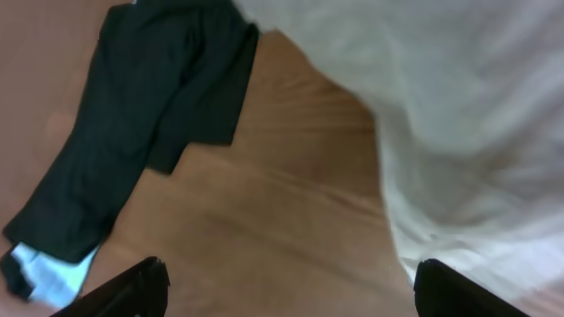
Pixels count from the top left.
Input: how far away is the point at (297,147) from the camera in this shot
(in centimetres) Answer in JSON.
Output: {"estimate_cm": 39.1}
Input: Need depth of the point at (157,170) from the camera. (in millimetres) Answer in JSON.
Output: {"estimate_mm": 489}
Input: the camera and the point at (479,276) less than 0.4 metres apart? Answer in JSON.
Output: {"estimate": true}
